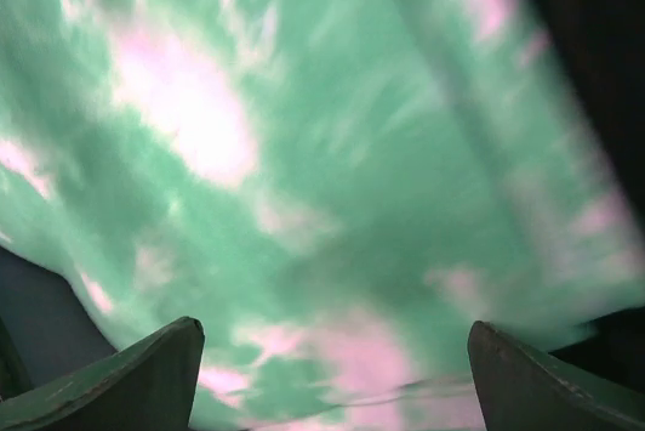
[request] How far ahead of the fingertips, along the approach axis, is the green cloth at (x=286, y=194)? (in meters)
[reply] The green cloth at (x=286, y=194) is 0.048 meters ahead.
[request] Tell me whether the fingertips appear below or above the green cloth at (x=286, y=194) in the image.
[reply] In the image, the fingertips are below the green cloth at (x=286, y=194).
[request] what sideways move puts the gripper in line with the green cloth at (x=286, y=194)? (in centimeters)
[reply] 1.7 centimeters left, roughly.
